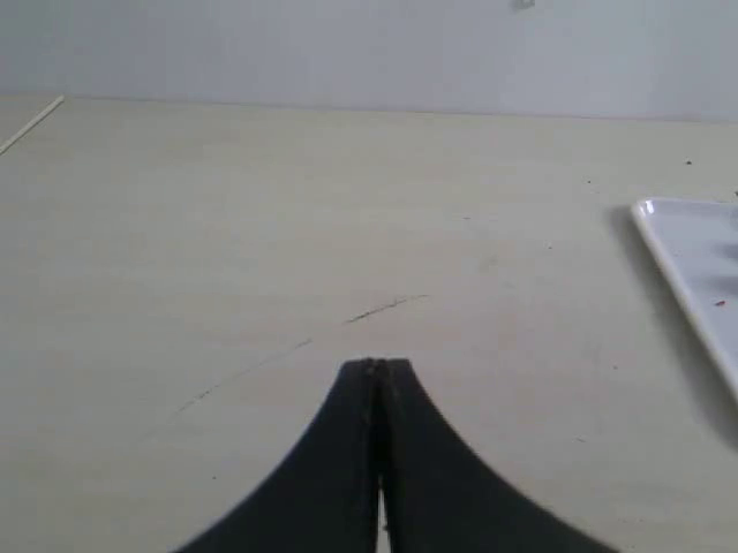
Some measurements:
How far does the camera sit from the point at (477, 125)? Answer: 64.4 centimetres
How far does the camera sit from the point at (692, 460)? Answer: 30.0 centimetres
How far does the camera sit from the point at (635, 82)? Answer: 64.9 centimetres
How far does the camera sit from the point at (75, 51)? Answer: 63.4 centimetres
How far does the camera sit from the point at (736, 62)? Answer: 63.4 centimetres
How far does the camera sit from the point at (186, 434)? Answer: 30.4 centimetres
